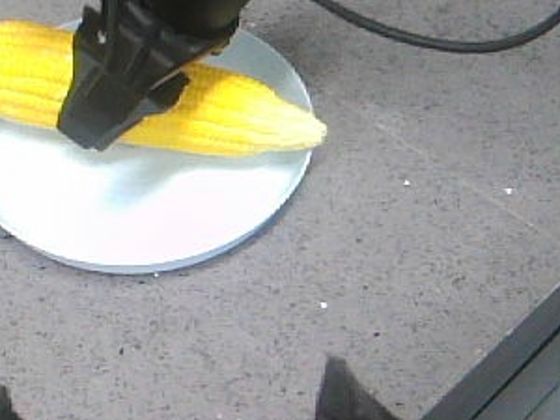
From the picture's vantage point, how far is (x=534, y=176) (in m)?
0.483

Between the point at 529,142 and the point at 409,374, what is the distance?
0.522ft

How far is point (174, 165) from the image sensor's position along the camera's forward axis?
0.473 meters

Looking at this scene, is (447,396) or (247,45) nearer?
(447,396)

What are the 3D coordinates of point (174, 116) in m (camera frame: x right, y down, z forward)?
(-0.050, -0.045, 0.435)

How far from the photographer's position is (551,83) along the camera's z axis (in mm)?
529

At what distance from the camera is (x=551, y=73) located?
0.535 m

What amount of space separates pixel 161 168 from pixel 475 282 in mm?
164

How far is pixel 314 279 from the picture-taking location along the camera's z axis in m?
0.434

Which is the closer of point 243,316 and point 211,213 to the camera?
point 243,316

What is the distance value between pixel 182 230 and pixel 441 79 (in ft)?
0.590

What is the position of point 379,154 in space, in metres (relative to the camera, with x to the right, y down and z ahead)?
(0.051, -0.029, 0.489)

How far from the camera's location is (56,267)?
0.430m

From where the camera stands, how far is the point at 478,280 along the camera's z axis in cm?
43.9

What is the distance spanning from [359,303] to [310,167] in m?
0.087

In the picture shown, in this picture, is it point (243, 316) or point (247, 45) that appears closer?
point (243, 316)

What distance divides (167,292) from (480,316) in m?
0.142

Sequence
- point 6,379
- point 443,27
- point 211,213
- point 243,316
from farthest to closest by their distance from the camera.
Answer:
point 443,27, point 211,213, point 243,316, point 6,379

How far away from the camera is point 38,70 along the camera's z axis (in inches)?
17.27

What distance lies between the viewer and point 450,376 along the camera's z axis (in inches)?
15.95

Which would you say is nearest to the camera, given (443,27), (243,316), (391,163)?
(243,316)

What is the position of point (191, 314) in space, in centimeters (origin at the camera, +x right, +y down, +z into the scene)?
(-4.0, 4.8, 41.7)

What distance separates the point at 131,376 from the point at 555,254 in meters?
0.207
